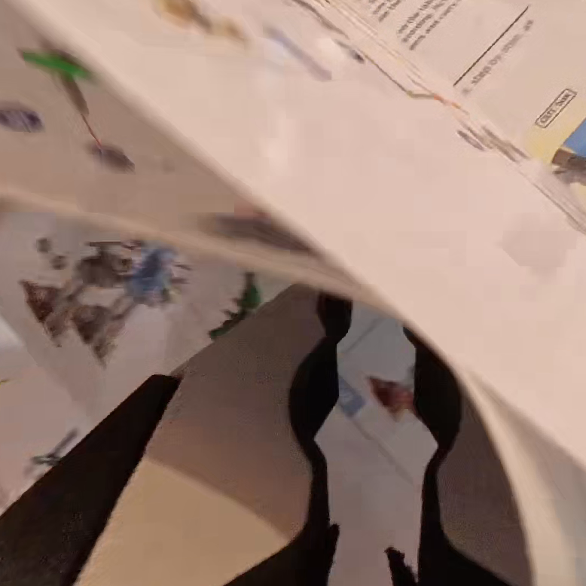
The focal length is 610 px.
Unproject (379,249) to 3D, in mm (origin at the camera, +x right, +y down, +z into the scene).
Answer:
(10, -4, 62)

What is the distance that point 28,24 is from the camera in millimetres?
74

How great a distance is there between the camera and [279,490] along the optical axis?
0.076 m

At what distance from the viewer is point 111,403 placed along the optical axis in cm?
20.6

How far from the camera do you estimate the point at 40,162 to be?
0.287 feet

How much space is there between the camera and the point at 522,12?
20.9cm

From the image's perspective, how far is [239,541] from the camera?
0.070 meters

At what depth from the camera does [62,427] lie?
208 mm

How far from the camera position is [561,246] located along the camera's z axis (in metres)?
0.095

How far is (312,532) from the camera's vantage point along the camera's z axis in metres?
0.070
